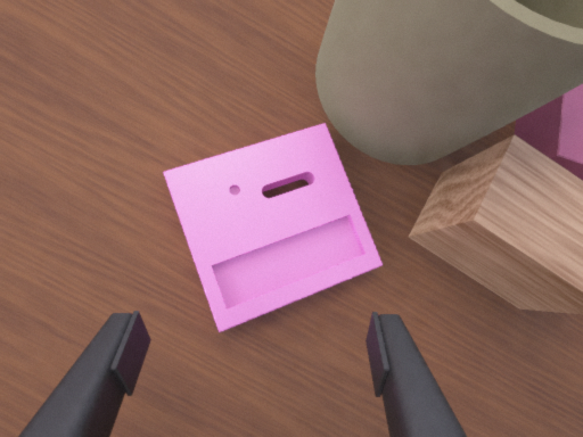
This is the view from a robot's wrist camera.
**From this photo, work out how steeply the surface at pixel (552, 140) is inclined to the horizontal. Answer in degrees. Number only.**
89

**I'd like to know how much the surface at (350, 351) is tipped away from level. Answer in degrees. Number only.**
0

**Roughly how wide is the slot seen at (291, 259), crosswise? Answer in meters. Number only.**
0.019

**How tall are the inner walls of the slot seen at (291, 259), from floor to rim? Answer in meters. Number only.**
0.005

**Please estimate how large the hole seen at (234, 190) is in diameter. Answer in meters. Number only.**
0.005

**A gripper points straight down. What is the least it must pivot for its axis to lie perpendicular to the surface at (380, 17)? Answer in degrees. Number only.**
89

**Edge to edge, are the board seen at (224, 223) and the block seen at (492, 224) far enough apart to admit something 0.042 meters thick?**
no

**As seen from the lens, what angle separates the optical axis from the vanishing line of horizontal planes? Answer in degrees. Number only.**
76

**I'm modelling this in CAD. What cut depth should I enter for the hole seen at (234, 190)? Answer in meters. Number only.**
0.003

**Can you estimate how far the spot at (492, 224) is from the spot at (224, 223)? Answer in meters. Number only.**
0.102

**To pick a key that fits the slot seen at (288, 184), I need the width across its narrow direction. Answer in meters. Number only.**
0.006

